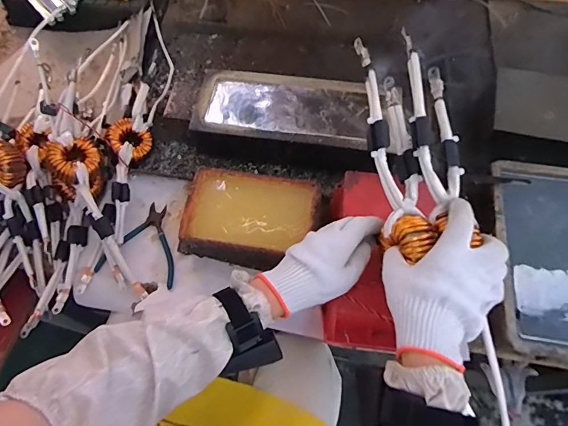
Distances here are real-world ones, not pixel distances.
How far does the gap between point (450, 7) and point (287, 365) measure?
867 mm

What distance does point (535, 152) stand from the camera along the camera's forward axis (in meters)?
0.716

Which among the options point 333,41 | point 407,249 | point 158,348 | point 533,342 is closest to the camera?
point 158,348

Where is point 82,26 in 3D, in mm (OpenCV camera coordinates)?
(-460, -427, 880)

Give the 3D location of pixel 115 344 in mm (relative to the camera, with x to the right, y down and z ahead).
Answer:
(-152, 119, 350)

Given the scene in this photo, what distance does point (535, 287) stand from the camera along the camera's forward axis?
1.863 feet

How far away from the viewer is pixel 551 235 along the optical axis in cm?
60.8

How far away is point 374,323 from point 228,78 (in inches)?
18.66

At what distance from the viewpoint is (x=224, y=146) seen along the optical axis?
82.5 cm

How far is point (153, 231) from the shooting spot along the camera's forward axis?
656 millimetres

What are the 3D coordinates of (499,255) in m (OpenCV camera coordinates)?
(0.208, 0.041, 0.400)

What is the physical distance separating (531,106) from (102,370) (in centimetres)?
73.8

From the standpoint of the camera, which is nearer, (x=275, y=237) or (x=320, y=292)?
(x=320, y=292)

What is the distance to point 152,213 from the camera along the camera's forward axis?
0.658m

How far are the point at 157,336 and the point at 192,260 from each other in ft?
0.886

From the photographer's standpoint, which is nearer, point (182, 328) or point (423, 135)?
point (182, 328)

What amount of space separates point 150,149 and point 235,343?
0.422 meters

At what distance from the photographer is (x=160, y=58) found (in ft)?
2.750

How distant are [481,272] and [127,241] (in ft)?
1.681

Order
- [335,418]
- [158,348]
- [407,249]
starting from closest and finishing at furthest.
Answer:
1. [158,348]
2. [407,249]
3. [335,418]

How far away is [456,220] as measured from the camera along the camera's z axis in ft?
1.315

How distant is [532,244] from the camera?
0.603 m

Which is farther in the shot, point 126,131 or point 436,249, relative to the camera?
point 126,131
